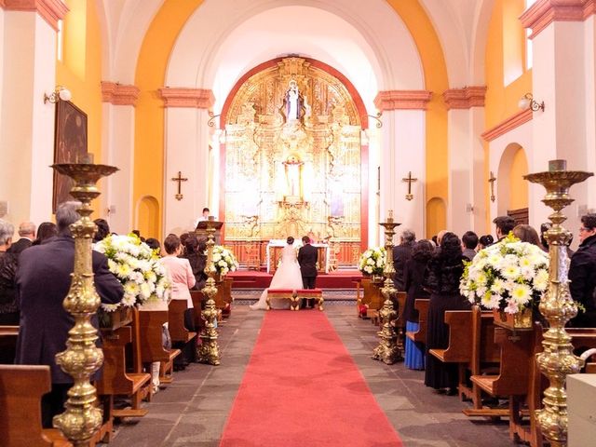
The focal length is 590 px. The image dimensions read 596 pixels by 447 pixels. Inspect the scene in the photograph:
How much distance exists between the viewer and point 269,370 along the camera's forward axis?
7109 mm

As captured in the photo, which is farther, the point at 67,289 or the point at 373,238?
the point at 373,238

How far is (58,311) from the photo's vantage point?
141 inches

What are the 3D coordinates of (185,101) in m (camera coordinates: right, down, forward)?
(-2.82, -3.05, 14.71)

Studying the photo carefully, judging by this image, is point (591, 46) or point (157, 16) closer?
point (591, 46)

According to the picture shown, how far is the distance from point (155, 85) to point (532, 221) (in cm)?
953

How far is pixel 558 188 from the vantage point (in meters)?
3.32

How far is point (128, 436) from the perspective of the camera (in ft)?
15.4

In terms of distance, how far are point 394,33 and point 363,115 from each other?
568 cm

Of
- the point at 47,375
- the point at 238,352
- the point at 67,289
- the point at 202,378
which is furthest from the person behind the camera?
the point at 238,352

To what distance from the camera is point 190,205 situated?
14.5 meters

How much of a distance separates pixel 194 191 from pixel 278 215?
5.79m

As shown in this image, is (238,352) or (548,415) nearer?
(548,415)

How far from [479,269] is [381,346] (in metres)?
3.40

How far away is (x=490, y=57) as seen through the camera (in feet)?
46.2

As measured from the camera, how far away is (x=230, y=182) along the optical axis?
2031 cm

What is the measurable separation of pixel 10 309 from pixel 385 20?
12.7 meters

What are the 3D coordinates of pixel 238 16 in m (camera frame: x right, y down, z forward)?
(-1.53, -5.35, 15.12)

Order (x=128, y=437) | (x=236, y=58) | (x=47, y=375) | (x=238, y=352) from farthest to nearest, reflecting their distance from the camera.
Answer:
(x=236, y=58) → (x=238, y=352) → (x=128, y=437) → (x=47, y=375)

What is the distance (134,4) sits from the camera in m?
14.5

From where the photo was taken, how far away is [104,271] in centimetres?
378

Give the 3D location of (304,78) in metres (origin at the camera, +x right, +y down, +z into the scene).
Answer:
(0.21, -5.14, 20.77)

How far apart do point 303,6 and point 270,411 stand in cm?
1346
